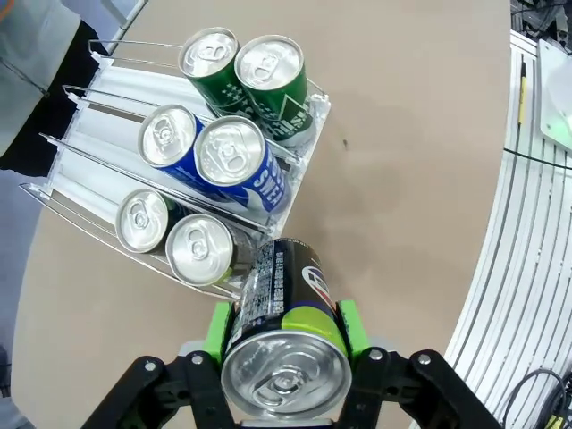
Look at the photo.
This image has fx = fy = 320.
* **the rack near (94, 99) depth value:** 41.3 cm
* **the black can near (288, 278) depth value:** 14.1 cm
* **the spot at pixel (14, 176) depth value:** 154.0 cm
* **the spot at pixel (101, 94) depth value:** 41.1 cm
